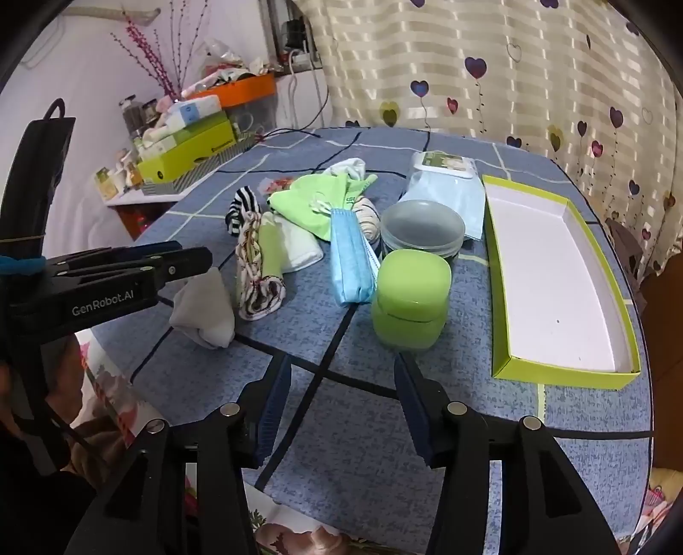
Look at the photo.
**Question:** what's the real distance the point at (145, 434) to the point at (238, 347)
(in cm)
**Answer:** Straight-line distance, the point at (145, 434) to the point at (238, 347): 15.4cm.

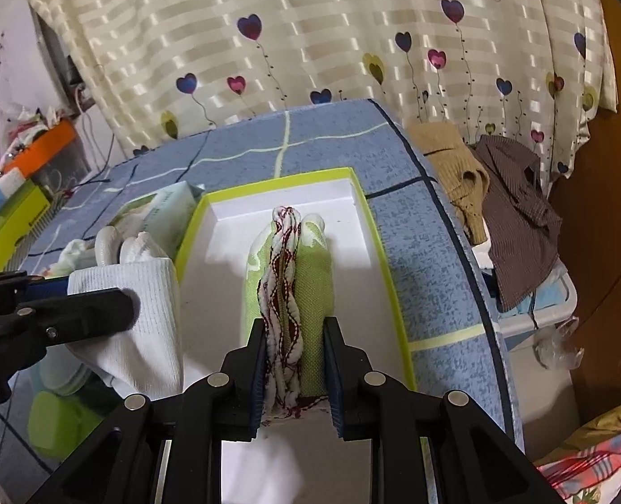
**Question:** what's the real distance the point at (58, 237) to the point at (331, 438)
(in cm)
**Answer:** Straight-line distance, the point at (58, 237) to the point at (331, 438): 59.3cm.

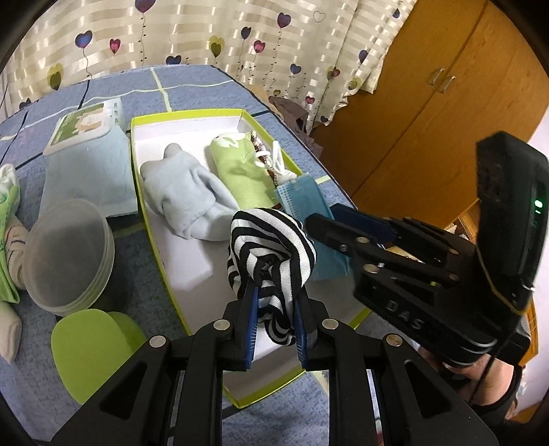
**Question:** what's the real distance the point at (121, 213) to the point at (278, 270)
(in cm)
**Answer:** Straight-line distance, the point at (121, 213) to the point at (278, 270): 11.6cm.

